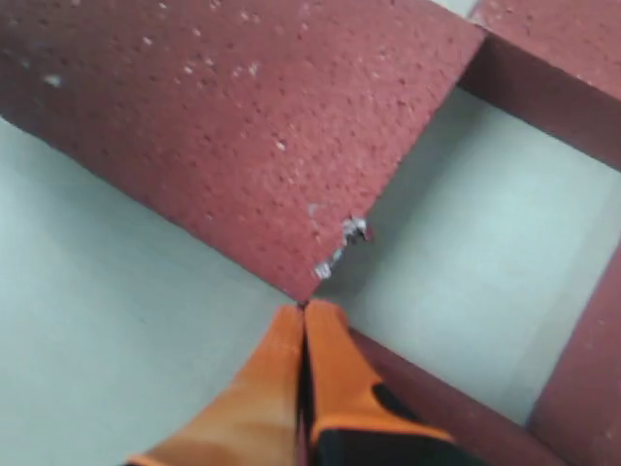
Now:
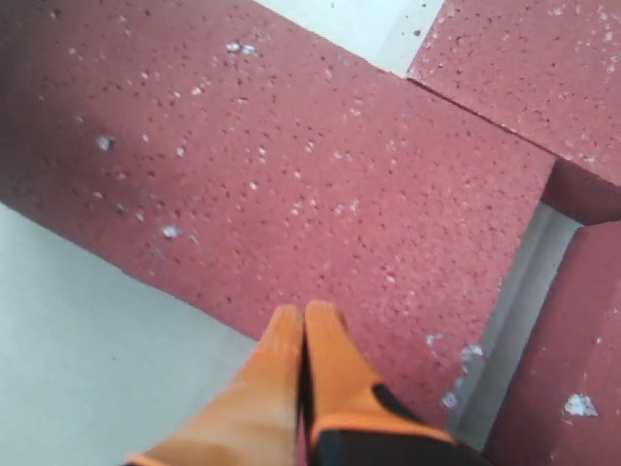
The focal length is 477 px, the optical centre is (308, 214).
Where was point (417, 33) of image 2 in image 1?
out of view
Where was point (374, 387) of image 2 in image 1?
on the gripper
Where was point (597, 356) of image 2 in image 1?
out of view
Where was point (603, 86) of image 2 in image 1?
out of view
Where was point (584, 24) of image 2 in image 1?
out of view
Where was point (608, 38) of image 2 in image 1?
out of view
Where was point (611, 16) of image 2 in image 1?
out of view
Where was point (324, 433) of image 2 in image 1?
on the gripper
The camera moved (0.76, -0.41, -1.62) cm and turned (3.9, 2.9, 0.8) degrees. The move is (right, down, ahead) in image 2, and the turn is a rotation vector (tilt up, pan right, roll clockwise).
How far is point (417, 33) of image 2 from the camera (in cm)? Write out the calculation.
Same point in image 1: out of view, so can't triangulate
Depth: about 25.0 cm
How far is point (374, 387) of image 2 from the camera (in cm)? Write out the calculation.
Same point in image 1: it moves with the camera, so can't triangulate
Depth: about 8.1 cm
